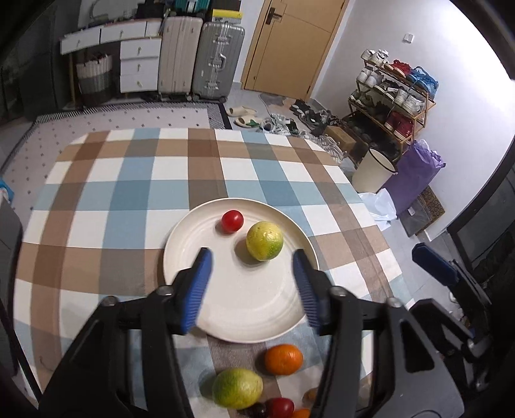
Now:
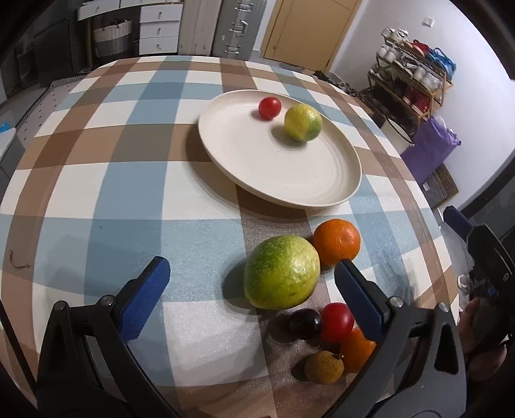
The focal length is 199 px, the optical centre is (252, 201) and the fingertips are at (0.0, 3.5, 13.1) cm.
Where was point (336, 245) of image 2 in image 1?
[280, 368]
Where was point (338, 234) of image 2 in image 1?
[281, 361]
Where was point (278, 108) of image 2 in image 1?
[241, 223]
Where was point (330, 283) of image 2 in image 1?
[280, 380]
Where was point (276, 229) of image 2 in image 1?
[238, 352]
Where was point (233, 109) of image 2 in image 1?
[198, 225]
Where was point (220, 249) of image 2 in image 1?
[196, 365]
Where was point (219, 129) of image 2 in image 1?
[183, 256]
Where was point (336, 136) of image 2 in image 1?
[300, 238]
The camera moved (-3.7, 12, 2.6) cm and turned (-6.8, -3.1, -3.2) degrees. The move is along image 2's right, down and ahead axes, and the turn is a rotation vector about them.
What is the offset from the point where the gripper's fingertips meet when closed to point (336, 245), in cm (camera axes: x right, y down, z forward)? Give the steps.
In image 1: (280, 368)
Lens distortion: too large to triangulate
Estimated depth ≈ 14.0 cm
Right of the camera ≈ 6.5 cm
Down from the camera ≈ 3.4 cm
Offset = (right, down, depth) − fingertips = (6.5, 3.4, 14.0) − (0.0, 3.5, 13.1) = (6.5, -0.1, 0.9) cm
Between the fingers? no
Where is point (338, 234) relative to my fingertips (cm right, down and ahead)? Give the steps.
In image 1: (281, 361)
Lens distortion: too large to triangulate
Estimated depth ≈ 14.2 cm
Right of the camera ≈ 6.6 cm
Down from the camera ≈ 2.6 cm
Offset = (right, down, depth) − fingertips = (6.6, 2.6, 14.2) − (0.0, 3.5, 13.1) = (6.6, -0.9, 1.1) cm
Between the fingers? no
